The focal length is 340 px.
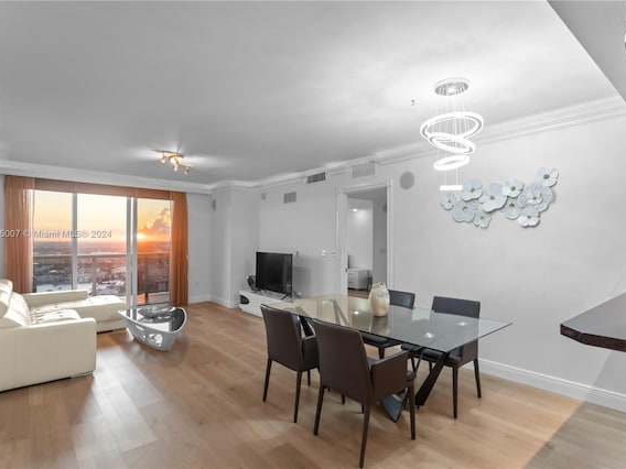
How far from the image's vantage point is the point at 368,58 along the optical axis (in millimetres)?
2150

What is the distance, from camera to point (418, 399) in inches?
109

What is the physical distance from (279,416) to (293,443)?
374 millimetres

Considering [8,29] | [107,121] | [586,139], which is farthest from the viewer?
[107,121]

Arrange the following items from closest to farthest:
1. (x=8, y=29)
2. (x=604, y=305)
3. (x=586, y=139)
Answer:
(x=604, y=305) → (x=8, y=29) → (x=586, y=139)

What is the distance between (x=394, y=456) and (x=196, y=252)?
6.14 m

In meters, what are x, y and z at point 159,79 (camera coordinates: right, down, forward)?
(-1.12, -1.13, 2.50)

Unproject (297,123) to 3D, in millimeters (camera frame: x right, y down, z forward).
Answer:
(-156, -1111, 3387)

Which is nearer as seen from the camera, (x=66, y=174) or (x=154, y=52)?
(x=154, y=52)

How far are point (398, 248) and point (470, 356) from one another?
1.74m

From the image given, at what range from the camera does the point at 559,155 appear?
2989 mm

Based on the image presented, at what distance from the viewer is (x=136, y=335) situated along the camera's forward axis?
4.59 m

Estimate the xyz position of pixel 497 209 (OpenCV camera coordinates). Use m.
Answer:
(1.88, -0.25, 3.38)

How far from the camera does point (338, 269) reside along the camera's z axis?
5.22 metres

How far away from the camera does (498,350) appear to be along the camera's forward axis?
3.38 metres

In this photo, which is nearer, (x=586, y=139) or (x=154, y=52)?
(x=154, y=52)

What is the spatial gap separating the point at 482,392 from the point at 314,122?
2995 millimetres

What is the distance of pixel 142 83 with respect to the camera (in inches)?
101

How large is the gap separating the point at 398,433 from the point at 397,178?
291 centimetres

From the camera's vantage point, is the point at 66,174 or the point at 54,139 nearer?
the point at 54,139

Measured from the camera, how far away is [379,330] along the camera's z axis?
2.51m

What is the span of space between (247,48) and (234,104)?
2.97 ft

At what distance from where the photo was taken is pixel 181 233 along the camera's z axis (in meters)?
7.04
